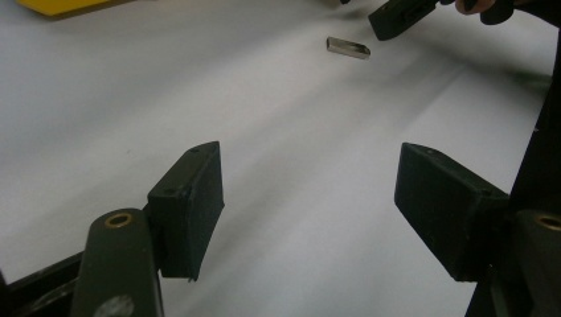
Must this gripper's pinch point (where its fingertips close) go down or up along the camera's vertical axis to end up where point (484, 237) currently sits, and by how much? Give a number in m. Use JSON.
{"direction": "down", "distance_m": 0.017}

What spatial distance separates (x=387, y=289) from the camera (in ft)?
0.499

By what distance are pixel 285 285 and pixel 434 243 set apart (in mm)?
79

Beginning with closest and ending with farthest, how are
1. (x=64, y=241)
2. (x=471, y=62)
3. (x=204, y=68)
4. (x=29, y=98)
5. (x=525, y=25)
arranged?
(x=64, y=241) < (x=29, y=98) < (x=204, y=68) < (x=471, y=62) < (x=525, y=25)

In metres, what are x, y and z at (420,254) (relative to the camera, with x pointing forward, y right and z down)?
(0.169, 0.082, 0.057)

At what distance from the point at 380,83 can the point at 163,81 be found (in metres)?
0.166

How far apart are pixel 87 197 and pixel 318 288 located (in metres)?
0.118

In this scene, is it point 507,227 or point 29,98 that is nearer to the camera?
point 507,227

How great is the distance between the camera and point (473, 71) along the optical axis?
286mm

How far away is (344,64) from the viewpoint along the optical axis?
0.235 meters

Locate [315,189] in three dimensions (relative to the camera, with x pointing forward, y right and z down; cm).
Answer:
(16.9, 2.0, 1.8)

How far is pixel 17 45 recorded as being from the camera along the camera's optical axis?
6.25 inches

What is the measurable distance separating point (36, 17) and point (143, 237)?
189mm

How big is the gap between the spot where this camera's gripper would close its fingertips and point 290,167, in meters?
0.060

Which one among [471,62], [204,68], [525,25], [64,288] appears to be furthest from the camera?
[525,25]

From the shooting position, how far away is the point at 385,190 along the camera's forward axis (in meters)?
0.184

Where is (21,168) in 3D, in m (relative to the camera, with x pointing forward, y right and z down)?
(0.130, -0.118, 0.004)

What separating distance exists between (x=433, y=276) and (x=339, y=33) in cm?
20.3

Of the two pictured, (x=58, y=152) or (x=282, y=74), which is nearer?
(x=58, y=152)

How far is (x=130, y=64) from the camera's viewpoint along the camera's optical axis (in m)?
0.174

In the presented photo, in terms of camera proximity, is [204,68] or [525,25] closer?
[204,68]

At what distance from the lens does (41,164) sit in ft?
0.437

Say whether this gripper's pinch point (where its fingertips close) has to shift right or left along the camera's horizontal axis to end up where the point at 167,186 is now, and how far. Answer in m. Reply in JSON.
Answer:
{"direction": "left", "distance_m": 0.038}

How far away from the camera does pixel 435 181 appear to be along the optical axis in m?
0.082

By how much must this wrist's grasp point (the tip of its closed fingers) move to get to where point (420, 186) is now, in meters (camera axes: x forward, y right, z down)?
(-0.023, 0.033, 0.007)

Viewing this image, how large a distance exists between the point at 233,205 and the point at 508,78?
0.321 meters

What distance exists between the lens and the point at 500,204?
6.7 cm
